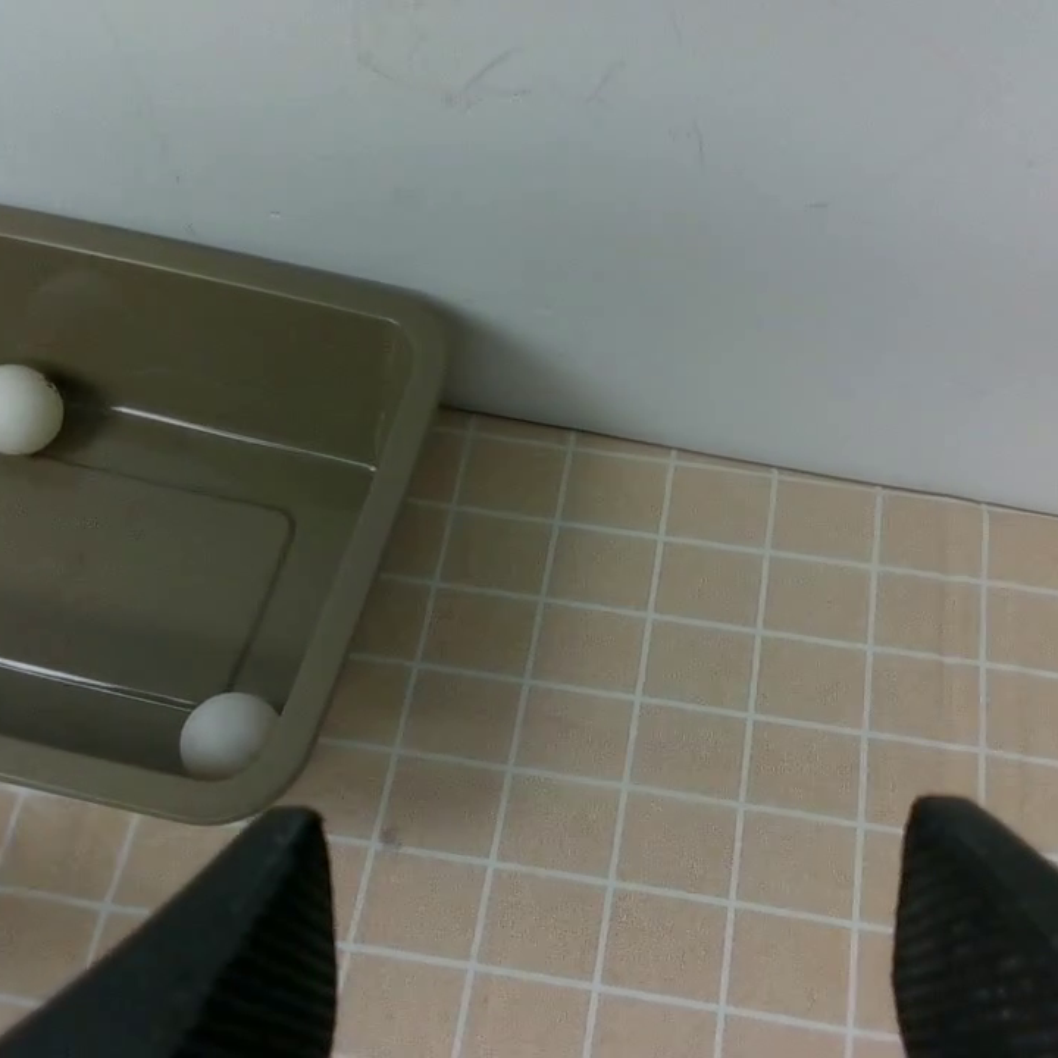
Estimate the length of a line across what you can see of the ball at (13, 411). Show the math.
True size: about 3.9 cm
Edge pixels: (13, 365), (13, 453)
Size in the image = 453 - 365 = 88 px
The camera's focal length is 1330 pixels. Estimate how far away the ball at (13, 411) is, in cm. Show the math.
Depth = focal length * true size / size in the image = 1330 * 3.9 / 88 = 58.9 cm
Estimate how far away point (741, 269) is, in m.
0.510
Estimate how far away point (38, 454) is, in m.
0.615
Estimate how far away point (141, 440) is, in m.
0.619
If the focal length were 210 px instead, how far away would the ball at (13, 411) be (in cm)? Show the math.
Depth = focal length * true size / size in the image = 210 * 3.9 / 88 = 9.3 cm
